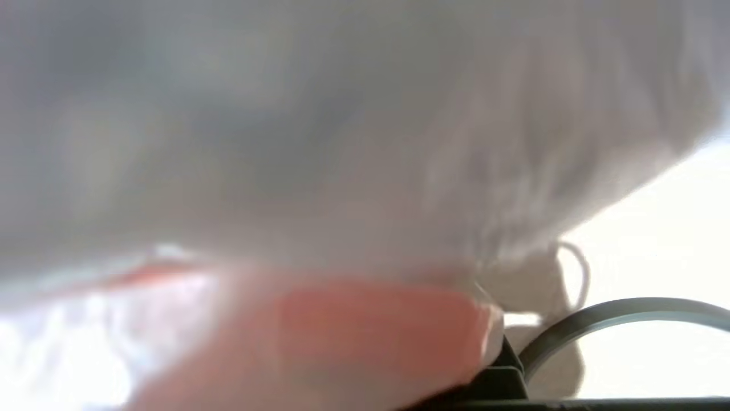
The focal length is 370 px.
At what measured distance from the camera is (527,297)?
32.7cm

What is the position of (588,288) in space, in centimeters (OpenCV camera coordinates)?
(19.2, 7.0, 31.2)

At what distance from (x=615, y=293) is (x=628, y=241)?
0.153ft

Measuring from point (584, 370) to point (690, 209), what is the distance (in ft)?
0.535

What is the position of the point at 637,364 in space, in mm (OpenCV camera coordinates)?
(239, 138, 319)

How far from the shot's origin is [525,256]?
12.48 inches

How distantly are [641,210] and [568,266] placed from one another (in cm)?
7.0

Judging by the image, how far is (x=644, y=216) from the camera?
0.948 ft

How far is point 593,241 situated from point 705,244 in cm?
7.9

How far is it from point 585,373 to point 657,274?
108mm

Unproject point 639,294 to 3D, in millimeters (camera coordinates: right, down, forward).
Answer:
(229, 73, 304)

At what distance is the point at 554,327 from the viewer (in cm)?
32.7

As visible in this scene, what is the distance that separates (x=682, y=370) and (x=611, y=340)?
62mm

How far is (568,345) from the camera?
0.327m

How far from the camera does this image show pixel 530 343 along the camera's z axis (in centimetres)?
33.5

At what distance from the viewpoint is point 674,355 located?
31.0 cm

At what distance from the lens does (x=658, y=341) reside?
1.017 ft

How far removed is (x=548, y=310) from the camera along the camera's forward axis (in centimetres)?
32.5
